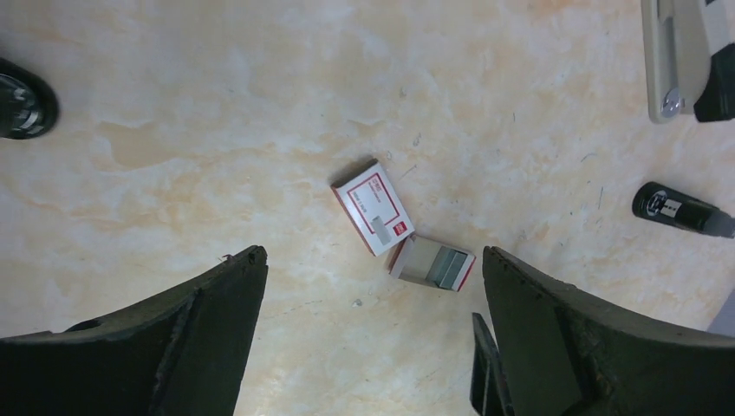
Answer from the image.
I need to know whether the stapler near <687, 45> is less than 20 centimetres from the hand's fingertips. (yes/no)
No

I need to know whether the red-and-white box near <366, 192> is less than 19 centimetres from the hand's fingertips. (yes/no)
Yes

